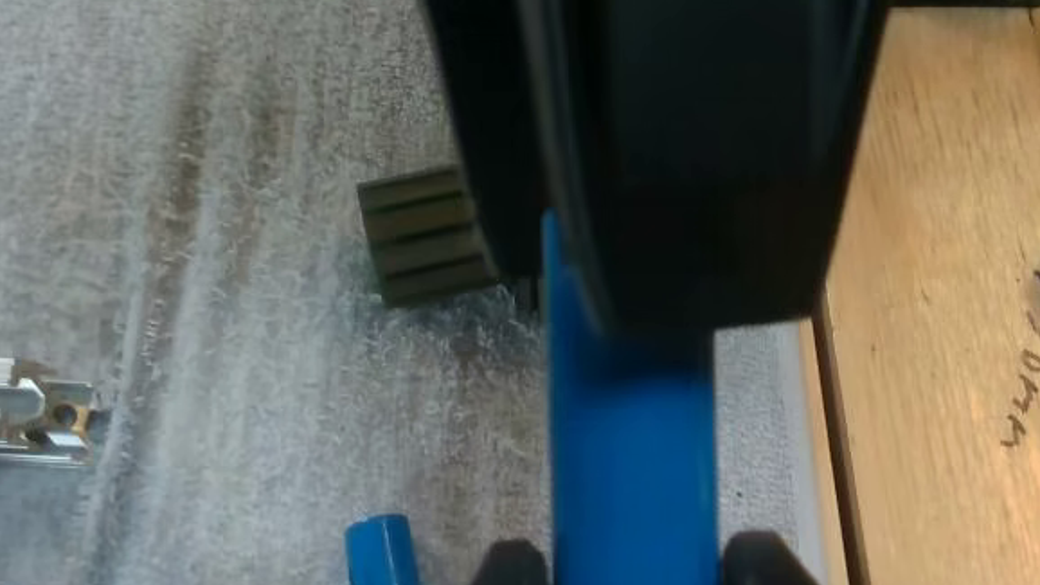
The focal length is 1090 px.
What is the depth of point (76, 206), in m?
0.363
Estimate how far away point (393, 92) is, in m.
0.389
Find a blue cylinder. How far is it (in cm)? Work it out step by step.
Pixel: (630, 404)
Opposite edges: (553, 458), (715, 453)
Apparent span = sqrt((715 - 553)^2 + (458 - 453)^2) = 162 px
Real span ≈ 1.4 cm
Depth = focal length * real span / apparent span = 1090 * 1.4 / 162 = 9.4 cm
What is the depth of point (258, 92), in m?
0.387
